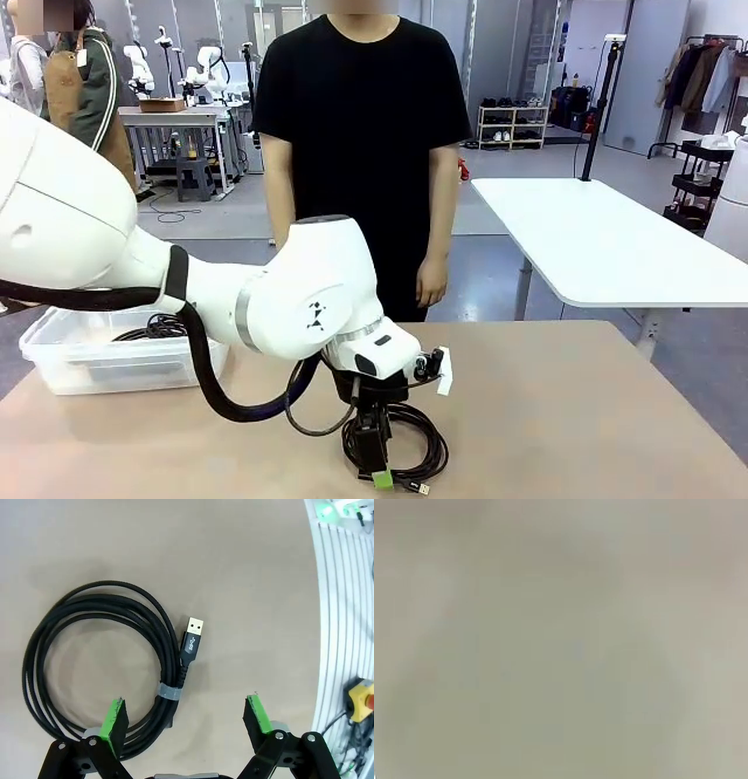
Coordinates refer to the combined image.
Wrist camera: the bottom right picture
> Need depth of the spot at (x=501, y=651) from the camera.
36.3 centimeters.
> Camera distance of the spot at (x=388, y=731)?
31.9 centimeters.
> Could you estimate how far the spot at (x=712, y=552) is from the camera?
45.4 centimeters.
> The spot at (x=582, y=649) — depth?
37.5 centimeters.
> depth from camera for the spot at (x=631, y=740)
34.4 centimeters.
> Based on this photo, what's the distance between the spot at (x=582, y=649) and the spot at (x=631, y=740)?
8.1 centimeters.
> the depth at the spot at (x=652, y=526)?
45.7 centimeters.
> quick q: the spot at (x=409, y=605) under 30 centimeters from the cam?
No.
